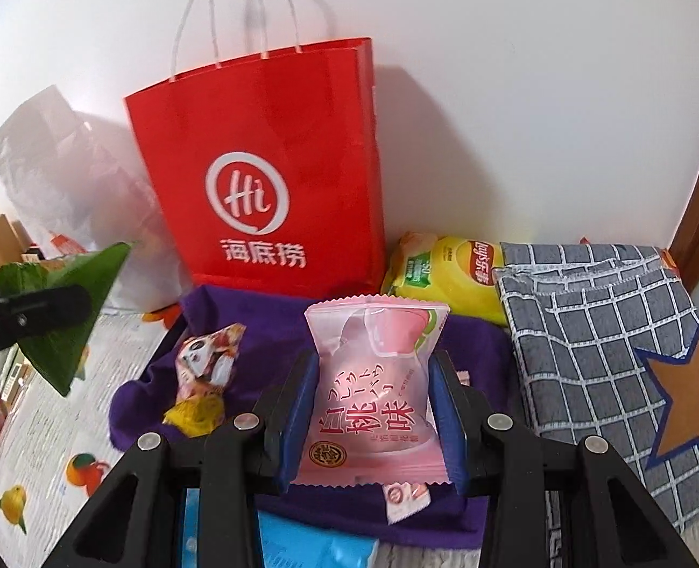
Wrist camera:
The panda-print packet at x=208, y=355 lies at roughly 26.8 centimetres from the camera.
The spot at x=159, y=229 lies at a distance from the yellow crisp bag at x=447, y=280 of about 34.5 centimetres.
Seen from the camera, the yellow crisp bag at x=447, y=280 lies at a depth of 33.4 centimetres.
